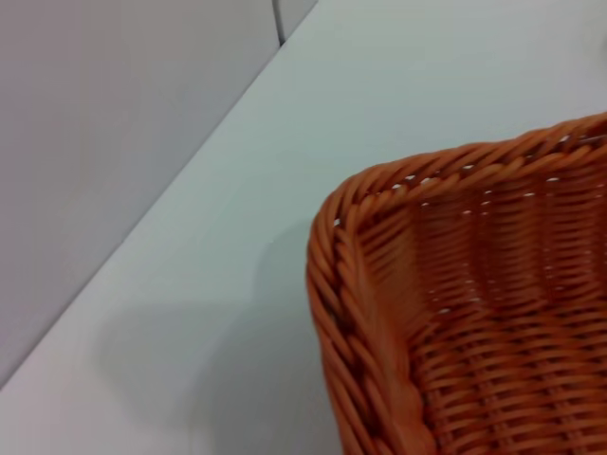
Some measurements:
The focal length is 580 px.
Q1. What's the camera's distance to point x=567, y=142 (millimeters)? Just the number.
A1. 213

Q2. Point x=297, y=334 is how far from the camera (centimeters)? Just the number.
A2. 26.8

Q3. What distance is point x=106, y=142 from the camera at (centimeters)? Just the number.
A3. 24.8

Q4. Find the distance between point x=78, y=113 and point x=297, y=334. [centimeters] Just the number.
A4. 13.3

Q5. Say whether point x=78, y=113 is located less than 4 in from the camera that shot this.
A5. no

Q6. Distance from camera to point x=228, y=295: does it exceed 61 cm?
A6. no

